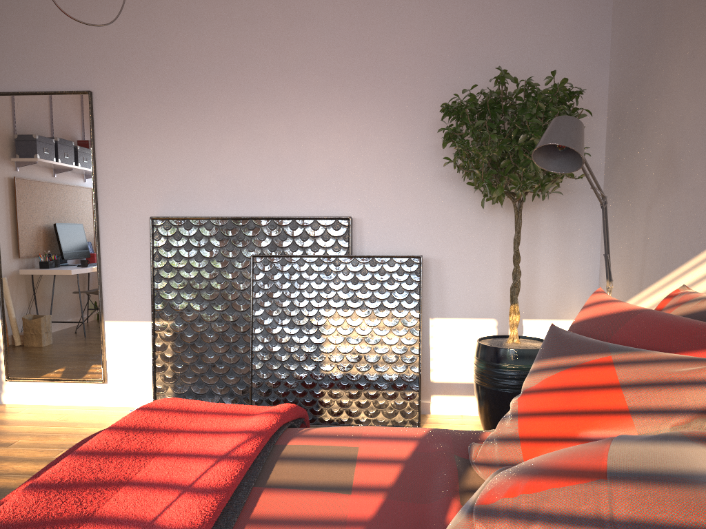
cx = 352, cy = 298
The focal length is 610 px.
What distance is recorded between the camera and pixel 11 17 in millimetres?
3774

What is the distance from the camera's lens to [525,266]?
3714 millimetres

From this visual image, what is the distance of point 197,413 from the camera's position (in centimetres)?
200

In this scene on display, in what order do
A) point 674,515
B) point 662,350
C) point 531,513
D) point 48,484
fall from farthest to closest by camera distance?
point 662,350
point 48,484
point 531,513
point 674,515

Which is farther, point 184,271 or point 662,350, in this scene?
point 184,271

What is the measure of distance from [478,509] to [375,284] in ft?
8.57

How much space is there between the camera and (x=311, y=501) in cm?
146

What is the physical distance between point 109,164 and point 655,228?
124 inches

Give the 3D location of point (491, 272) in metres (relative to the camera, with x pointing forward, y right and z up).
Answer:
(3.73, 0.85, 0.16)

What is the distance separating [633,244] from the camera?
10.3 ft

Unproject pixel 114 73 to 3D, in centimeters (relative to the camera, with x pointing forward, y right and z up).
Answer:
(377, -147, 139)

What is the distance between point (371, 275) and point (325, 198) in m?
0.57

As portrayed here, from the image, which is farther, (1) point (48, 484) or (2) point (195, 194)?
(2) point (195, 194)

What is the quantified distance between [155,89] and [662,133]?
2.85 metres

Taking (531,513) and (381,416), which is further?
(381,416)

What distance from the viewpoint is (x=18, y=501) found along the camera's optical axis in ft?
4.05

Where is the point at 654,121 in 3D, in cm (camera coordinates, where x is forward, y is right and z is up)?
(290, 143, 84)

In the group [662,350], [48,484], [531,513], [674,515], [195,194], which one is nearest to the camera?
[674,515]

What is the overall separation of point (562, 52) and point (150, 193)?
2624 mm

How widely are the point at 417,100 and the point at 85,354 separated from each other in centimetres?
266

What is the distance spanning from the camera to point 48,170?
12.7 ft

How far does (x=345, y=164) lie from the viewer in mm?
3723

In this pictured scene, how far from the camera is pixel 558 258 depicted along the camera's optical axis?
3694 mm
